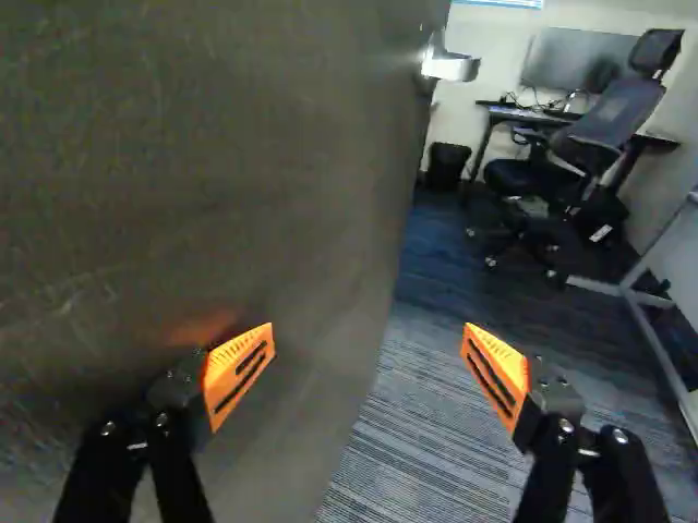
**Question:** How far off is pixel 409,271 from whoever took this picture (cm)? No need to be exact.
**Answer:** approximately 159 centimetres

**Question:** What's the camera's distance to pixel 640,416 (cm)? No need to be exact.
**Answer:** approximately 98 centimetres

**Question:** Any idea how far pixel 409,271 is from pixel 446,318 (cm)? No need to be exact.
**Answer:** approximately 39 centimetres

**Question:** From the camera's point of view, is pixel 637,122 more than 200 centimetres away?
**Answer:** nope

